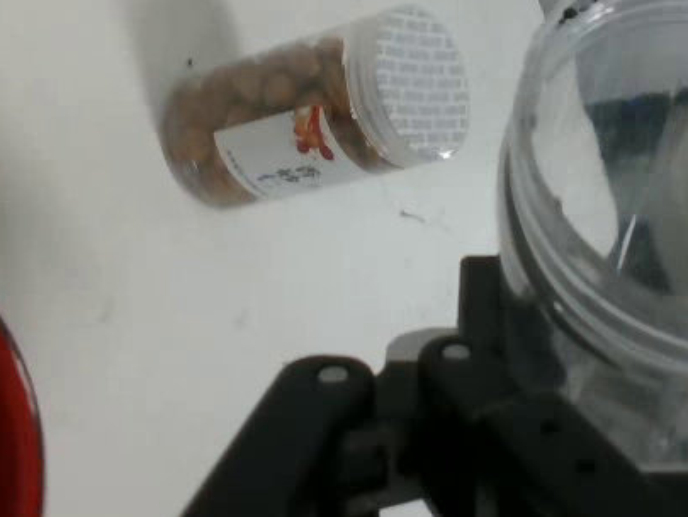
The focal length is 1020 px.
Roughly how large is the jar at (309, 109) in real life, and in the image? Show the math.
Actual span ≈ 13.1 cm
Edge pixels: (164, 143), (463, 73)
Apparent span = √((463 - 164)² + (143 - 73)²) = 307 px
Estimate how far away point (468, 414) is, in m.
0.125
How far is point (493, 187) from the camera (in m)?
0.668
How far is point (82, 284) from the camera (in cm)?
39.8
